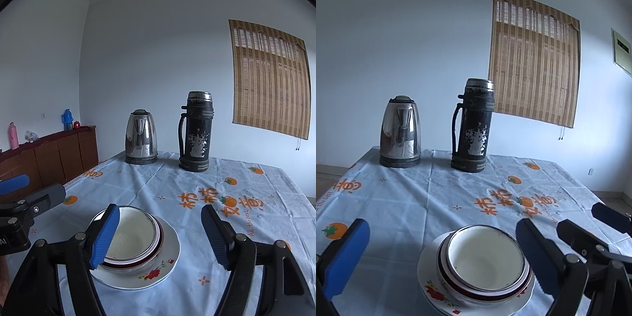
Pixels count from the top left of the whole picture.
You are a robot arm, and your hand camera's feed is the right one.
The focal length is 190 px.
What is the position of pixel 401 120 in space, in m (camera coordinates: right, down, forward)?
(-0.237, -0.127, 0.568)

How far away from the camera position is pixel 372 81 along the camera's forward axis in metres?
1.61

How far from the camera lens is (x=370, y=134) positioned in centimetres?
179.8

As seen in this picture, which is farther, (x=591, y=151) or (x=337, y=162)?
(x=591, y=151)

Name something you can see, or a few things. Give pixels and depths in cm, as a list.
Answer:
- blue cloth (402,203): 41.3 cm

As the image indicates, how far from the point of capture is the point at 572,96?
6.434 feet

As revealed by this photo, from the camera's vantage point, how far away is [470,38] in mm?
1614

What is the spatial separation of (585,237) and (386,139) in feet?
2.06

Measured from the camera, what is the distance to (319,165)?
1.80m

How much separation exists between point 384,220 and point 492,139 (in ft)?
5.72

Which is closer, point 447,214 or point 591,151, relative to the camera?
point 447,214

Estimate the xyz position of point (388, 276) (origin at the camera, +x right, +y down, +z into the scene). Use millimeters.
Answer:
(-126, 187, 220)

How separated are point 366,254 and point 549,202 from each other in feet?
1.70

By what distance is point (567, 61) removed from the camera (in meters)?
1.82

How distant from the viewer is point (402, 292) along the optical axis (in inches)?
7.91

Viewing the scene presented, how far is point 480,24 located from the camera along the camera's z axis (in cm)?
157.1

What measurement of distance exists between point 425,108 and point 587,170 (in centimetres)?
233.3

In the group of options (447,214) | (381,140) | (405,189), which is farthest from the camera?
(381,140)
